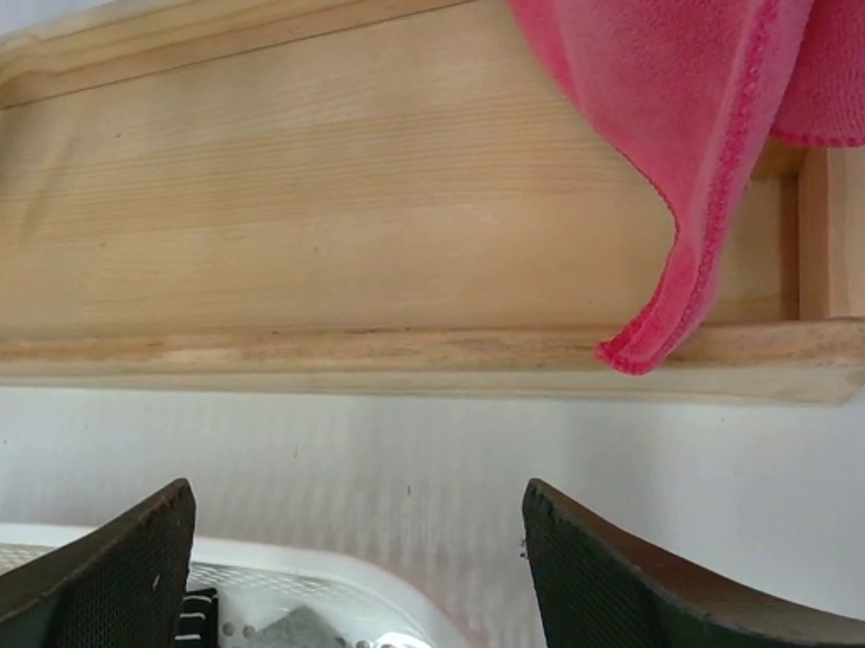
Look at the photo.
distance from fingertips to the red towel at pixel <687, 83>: 0.147 meters
